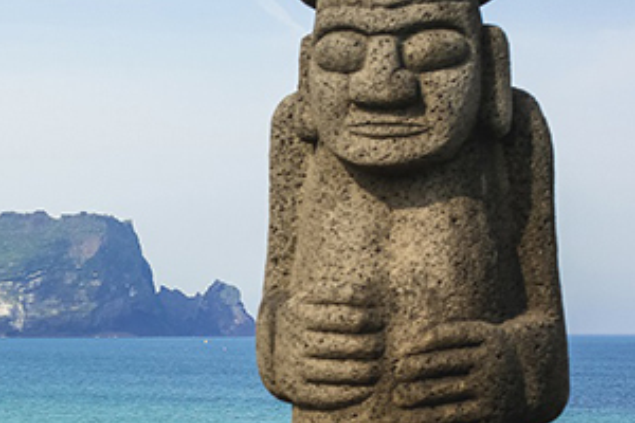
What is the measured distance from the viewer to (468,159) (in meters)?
6.58

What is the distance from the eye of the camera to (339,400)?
625 cm

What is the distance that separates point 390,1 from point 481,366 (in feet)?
5.44

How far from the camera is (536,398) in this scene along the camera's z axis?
6368mm

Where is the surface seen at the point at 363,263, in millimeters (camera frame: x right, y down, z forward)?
(198, 228, 6379)

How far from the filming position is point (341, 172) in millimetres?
6565

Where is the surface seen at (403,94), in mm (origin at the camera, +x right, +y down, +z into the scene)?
(370, -510, 6329)

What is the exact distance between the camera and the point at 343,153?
643cm

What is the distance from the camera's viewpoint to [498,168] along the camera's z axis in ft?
22.0

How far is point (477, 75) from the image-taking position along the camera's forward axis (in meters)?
6.51

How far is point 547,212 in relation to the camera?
676 cm

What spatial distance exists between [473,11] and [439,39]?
282 millimetres

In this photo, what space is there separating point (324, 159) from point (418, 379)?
1129mm

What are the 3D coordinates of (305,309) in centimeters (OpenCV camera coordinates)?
(-5, 43, 635)

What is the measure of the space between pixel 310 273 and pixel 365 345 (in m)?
0.48

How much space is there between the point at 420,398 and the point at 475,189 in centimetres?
102

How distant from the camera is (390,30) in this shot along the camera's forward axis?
6.45 m

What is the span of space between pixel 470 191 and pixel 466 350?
2.51ft
